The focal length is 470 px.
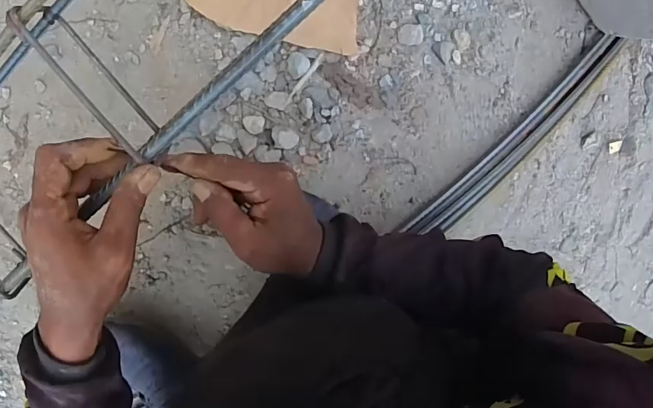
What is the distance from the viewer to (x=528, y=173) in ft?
2.00

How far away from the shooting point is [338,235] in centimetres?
37.9

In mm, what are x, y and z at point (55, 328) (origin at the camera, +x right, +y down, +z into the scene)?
(-165, 87, 258)

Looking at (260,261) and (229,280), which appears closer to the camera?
(260,261)

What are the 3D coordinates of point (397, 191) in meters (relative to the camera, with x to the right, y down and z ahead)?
(0.091, -0.013, 0.597)

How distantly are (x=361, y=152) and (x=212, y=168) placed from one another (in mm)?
287

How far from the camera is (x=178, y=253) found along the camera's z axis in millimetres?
594

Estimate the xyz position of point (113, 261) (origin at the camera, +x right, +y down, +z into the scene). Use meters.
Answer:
(-0.123, 0.037, 0.256)

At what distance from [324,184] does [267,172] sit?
0.26 metres

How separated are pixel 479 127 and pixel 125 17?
1.504 ft

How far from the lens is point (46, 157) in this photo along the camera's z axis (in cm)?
23.1

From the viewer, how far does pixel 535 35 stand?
1.803 ft

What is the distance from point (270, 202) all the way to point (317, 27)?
27.0cm

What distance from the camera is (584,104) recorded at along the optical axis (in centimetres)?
59.0

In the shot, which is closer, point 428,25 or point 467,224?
point 428,25

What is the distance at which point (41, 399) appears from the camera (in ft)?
0.89

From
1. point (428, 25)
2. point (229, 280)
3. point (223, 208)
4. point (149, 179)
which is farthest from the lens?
point (229, 280)

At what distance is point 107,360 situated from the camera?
11.48 inches

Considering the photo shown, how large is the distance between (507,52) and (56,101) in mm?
580

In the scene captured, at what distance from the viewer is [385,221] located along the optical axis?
61.2 cm

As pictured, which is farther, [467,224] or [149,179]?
[467,224]

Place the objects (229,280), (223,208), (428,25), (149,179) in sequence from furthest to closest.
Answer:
(229,280) > (428,25) > (223,208) > (149,179)

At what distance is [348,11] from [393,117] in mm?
139
